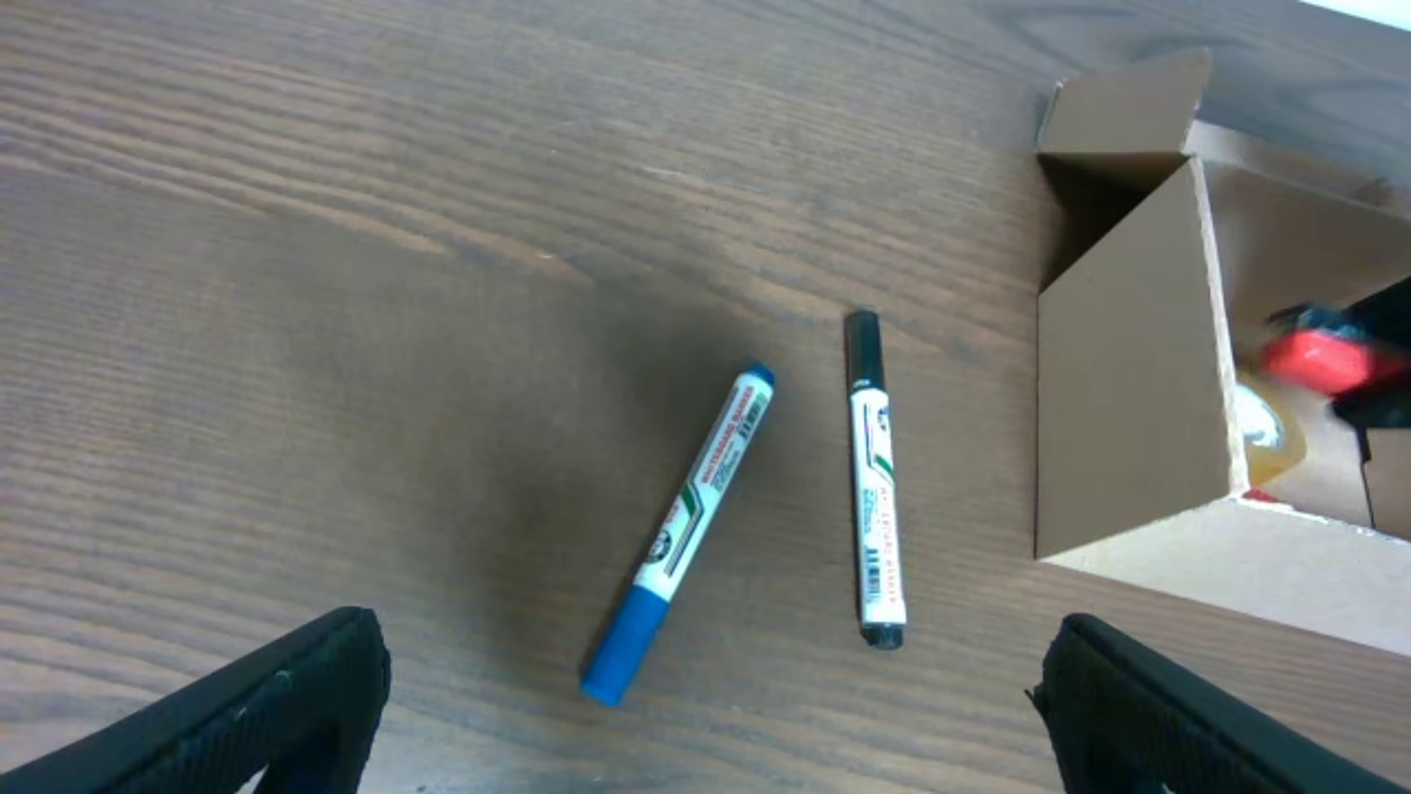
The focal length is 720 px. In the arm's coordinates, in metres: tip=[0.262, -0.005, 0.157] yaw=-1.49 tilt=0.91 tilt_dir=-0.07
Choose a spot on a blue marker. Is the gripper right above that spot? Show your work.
Blue marker: pixel (625, 647)
Spot straight below the gripper: (616, 699)
Error right in the image ≈ 0.002 m
Error up in the image ≈ 0.016 m
Image right, in the arm's axes = (cos(yaw), sin(yaw)) = (cos(-1.49), sin(-1.49)) = (0.081, -0.997)
Image up, in the arm's axes = (-sin(yaw), cos(yaw)) = (0.997, 0.081)
Move = error right × image right + error up × image up = 0.002 × (0.081, -0.997) + 0.016 × (0.997, 0.081) = (0.016, -0.001) m
Target = tip + move = (0.262, -0.005) + (0.016, -0.001) = (0.278, -0.006) m
Length of the move = √(0.016² + (-0.001)²) = 0.016 m
Lined up (within 0.02 m)? 0.016 < 0.02, so yes
